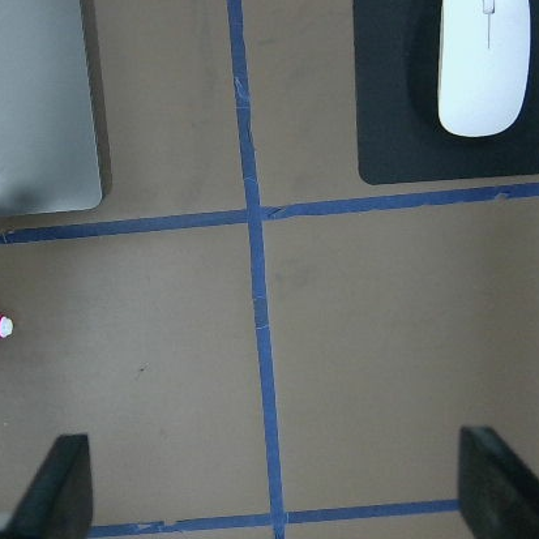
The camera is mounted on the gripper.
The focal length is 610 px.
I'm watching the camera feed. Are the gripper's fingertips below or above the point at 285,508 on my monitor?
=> above
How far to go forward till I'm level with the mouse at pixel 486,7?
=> ~10.0 inches
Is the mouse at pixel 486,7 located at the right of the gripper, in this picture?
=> yes
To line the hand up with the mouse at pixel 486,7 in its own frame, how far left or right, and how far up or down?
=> 6.2 inches right and 6.8 inches up
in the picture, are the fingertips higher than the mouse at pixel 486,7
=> no
